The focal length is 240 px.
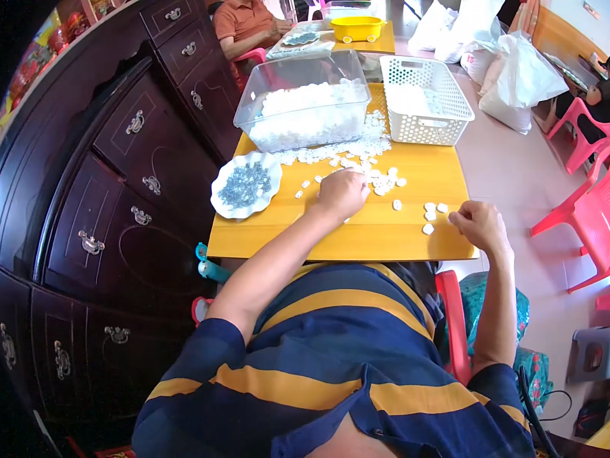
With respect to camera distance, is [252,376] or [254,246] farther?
[254,246]

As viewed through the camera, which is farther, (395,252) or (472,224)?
(395,252)

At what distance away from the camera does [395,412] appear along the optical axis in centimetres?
16.0

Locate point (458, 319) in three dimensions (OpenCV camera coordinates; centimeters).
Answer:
(27.8, 17.0, 34.4)

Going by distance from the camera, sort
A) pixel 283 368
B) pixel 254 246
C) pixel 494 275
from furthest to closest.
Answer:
1. pixel 254 246
2. pixel 494 275
3. pixel 283 368

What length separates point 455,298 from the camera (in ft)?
1.177

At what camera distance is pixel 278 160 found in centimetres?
57.1

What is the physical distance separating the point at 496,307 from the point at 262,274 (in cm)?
37.4

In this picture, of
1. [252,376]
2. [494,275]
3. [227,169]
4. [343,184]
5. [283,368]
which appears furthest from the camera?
[227,169]

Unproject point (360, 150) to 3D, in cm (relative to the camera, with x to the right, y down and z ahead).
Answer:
(12.9, -19.0, 53.2)

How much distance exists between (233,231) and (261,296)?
0.217 metres

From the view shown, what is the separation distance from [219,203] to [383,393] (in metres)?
0.504

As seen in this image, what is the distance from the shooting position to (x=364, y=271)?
0.436 meters

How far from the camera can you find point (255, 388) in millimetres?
182

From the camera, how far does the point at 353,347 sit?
0.833 ft

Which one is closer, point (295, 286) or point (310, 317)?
point (310, 317)

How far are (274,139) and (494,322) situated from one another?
58.1 cm

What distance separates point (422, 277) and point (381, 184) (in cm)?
22.5

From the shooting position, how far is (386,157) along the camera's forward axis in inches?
20.05

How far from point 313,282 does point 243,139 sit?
0.460m

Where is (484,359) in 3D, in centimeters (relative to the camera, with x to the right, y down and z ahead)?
(28.8, 22.2, 25.9)

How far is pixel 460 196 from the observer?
1.425 feet

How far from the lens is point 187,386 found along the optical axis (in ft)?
0.595
